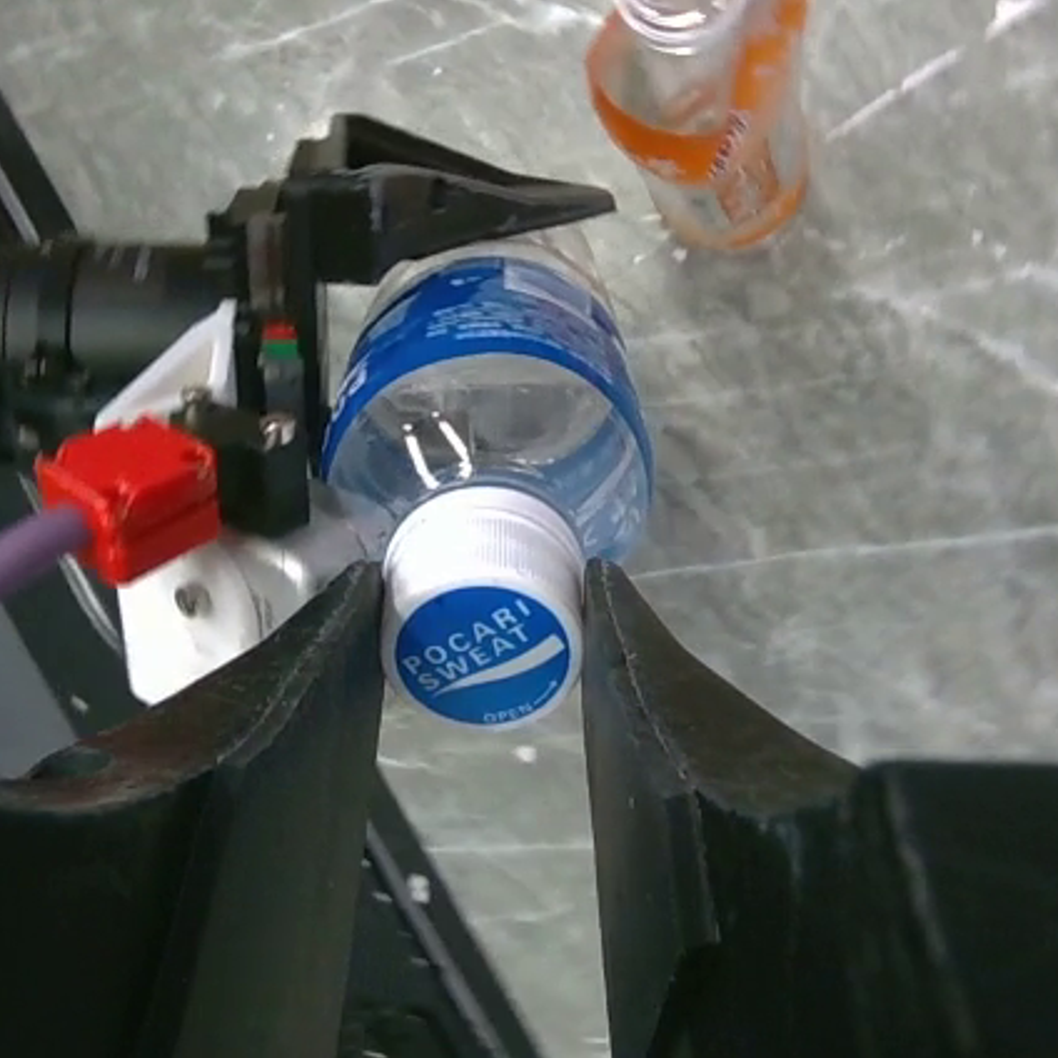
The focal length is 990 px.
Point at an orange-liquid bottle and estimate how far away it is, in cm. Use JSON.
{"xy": [692, 63], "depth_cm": 23.6}
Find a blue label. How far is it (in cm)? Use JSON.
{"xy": [482, 655], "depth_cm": 13.6}
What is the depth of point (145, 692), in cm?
17.6
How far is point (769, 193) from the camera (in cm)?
35.0
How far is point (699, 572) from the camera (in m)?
0.443
